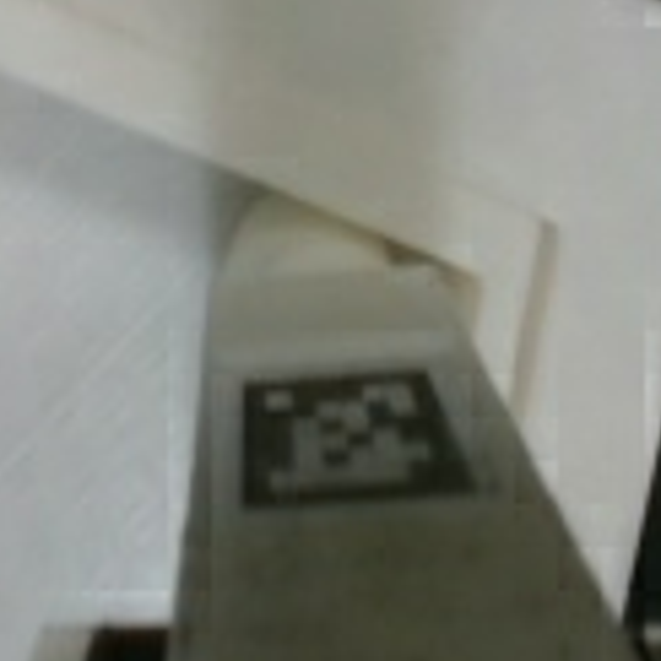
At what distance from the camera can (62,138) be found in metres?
0.136

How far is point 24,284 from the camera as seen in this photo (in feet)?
0.458

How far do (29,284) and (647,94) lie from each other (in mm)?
96

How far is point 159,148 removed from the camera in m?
0.138

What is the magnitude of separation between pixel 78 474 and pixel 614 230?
9.0 cm

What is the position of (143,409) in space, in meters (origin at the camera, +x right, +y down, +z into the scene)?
(-0.032, 0.008, 0.146)

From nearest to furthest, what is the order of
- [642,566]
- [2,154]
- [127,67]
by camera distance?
1. [127,67]
2. [2,154]
3. [642,566]

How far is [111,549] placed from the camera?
15.0 cm

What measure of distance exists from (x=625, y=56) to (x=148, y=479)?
8.6cm

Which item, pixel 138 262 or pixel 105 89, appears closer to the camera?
pixel 105 89

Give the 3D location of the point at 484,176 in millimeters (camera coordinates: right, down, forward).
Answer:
(21, -12, 117)

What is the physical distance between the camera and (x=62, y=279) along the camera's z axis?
14.0 centimetres

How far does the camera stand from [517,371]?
0.123m

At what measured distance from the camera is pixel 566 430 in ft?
0.410

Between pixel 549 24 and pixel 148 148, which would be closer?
pixel 549 24

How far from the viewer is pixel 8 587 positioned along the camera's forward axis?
0.490ft

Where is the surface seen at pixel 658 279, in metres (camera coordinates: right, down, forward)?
(0.046, -0.004, 0.122)

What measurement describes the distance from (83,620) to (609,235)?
0.312ft

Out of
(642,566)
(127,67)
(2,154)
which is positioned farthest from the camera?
(642,566)

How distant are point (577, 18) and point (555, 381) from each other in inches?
1.14

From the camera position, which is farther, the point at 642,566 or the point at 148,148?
the point at 642,566

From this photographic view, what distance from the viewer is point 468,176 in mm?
117
